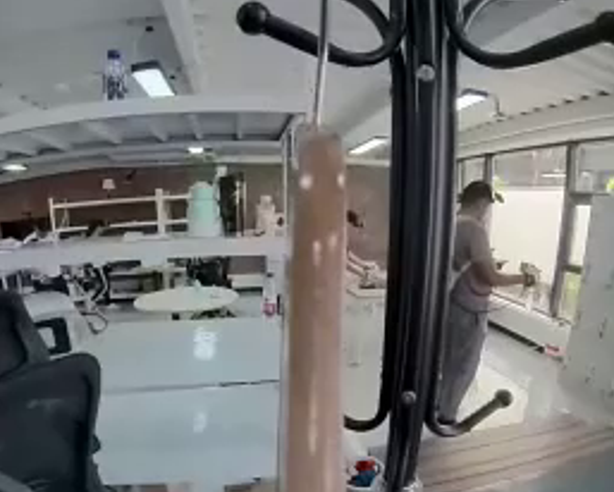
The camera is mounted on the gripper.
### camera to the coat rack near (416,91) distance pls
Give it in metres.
0.26 metres

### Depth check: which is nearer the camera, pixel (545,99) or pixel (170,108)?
pixel (170,108)

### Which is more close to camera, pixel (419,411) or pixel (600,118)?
pixel (419,411)

